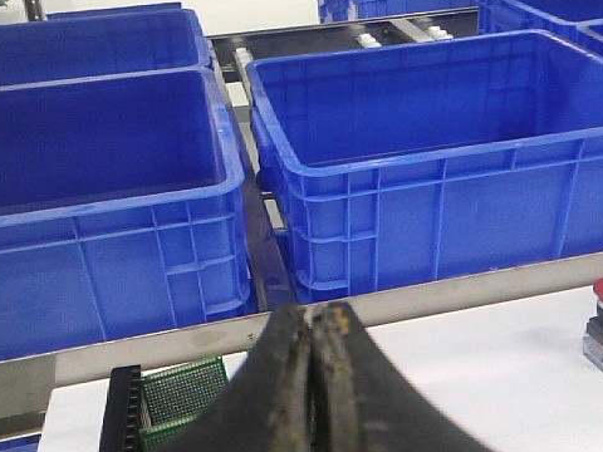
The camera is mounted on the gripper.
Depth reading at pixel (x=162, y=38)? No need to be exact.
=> Approx. 1.05 m.
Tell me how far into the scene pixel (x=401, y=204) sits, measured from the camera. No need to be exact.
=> Approx. 0.58 m.
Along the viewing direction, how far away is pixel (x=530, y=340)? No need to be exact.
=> Approx. 0.59 m.
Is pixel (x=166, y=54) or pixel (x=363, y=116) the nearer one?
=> Pixel (x=363, y=116).
